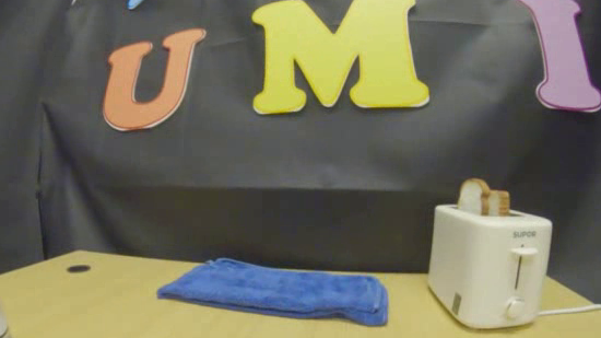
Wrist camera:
Prompt: In this picture, how far from the camera is the spot at 10,307? [cm] Round it. Don't use digits.
Response: forty centimetres

Prompt: Camera-to-spot at 521,138 range? [cm] Round it. Don't use digits.
Response: sixty-four centimetres

Prompt: how far is the spot at 499,48 from the spot at 262,324 in real life
[cm] Round it. Don't use digits.
Response: seventy-five centimetres

Prompt: Could you tell me how far apart the spot at 521,138 and the spot at 10,307 really are? [cm] Round it. Don't use digits.
Response: one hundred centimetres

Prompt: What's the camera's distance to the spot at 35,253? [cm] Round it. Don't use digits.
Response: one hundred eight centimetres

Prompt: From the viewpoint of this shot, is the spot at 262,324 under 60 centimetres away?
Response: yes

Prompt: How far off is the spot at 499,48 from whoever took this picture? [cm] Round it. Don't use digits.
Response: sixty-five centimetres

